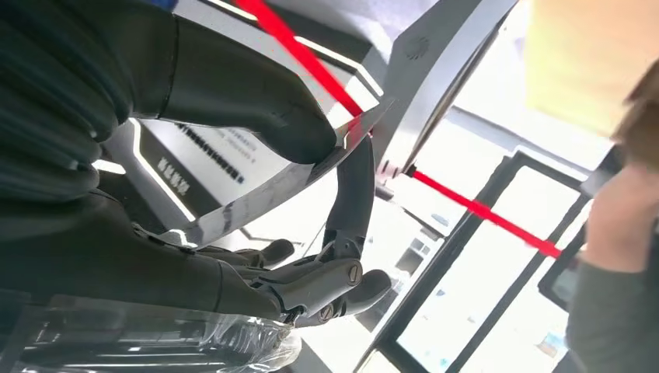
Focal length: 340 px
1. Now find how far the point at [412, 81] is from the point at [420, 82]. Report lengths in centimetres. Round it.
It's about 3 cm.
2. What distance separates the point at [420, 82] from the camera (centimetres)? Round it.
114 cm from the camera.
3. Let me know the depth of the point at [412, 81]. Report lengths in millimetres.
Roughly 1155 mm from the viewpoint.
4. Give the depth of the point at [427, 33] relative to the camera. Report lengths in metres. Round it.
Roughly 1.16 m.
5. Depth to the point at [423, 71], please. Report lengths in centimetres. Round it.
Somewhere near 114 cm.
